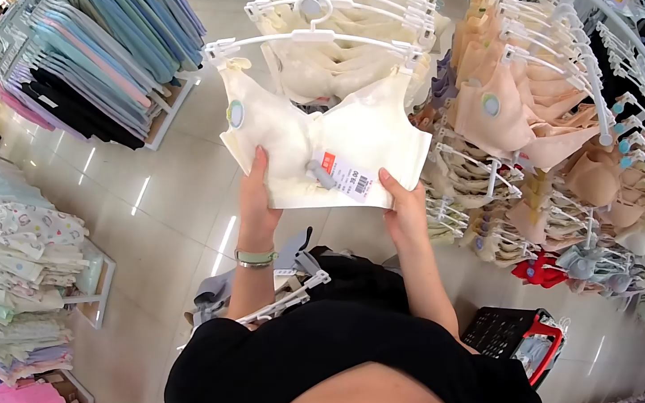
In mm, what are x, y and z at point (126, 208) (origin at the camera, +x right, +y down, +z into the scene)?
(-1371, 58, 1576)

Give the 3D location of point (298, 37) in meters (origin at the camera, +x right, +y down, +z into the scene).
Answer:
(-0.026, -0.189, 0.275)

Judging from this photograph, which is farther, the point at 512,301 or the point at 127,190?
the point at 127,190

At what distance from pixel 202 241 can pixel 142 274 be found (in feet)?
1.581

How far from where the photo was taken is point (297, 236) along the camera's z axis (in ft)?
4.517

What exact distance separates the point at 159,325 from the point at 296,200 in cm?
160.9

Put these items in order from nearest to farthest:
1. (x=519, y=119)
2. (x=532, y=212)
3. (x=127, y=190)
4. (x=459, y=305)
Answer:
(x=519, y=119)
(x=532, y=212)
(x=459, y=305)
(x=127, y=190)

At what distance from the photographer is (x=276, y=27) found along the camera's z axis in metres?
0.369

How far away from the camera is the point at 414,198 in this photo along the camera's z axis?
365 mm

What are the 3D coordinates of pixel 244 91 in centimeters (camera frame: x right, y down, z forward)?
(-9.6, -13.8, 31.5)

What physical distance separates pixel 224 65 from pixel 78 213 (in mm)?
2156

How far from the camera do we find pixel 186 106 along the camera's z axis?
1.576m

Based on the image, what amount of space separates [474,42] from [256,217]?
0.523m

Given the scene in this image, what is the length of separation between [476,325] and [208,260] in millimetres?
1526

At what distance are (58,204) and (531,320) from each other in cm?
309.8

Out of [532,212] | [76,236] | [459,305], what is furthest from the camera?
[459,305]

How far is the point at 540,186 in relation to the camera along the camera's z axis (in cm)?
63.8

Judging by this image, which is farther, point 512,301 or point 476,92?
point 512,301

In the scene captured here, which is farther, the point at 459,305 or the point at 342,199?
the point at 459,305

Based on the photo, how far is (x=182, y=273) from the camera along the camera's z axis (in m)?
1.433

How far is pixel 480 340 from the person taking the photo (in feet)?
3.442

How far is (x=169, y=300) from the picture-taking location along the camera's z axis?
55.03 inches

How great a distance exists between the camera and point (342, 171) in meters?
0.359
